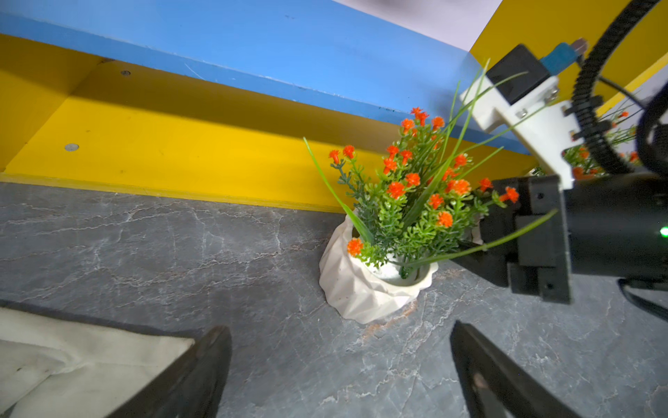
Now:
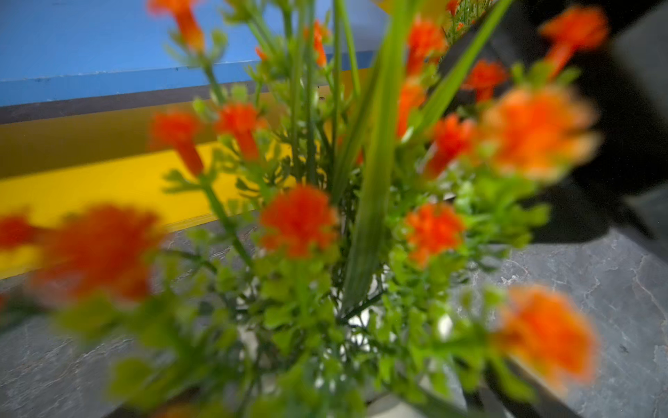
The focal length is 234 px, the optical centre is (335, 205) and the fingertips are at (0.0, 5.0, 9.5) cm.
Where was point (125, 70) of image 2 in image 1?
[350, 99]
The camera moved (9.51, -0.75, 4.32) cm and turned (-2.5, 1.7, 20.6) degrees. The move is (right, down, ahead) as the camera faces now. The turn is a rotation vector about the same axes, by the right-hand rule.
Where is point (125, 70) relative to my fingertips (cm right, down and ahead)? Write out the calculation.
Same point in image 1: (350, 99)
Lens distortion: small
Corrected for the turn = (350, 99) rotated by (2.5, -1.7, -20.6) degrees = (303, 89)
Parallax in x = 303 - 125 = 178 px
Pixels from centre = 303 - 335 = -32 px
Depth = (focal length × move right - pixels from centre × move ahead) / parallax = (234 × 9.51 - (-32) × 4.32) / 178 = (2225.34 - (-138.24)) / 178 = 2363.58 / 178 = 13.3 cm
Right of the camera ≈ -12.0 cm
Down from the camera ≈ -7.2 cm
From the fingertips = (right, down, depth) - fingertips = (-12.0, -7.2, 13.3) - (0.0, 5.0, 9.5) = (-12.0, -12.2, 3.8) cm
If I closed now, would that point be between the fingertips? no
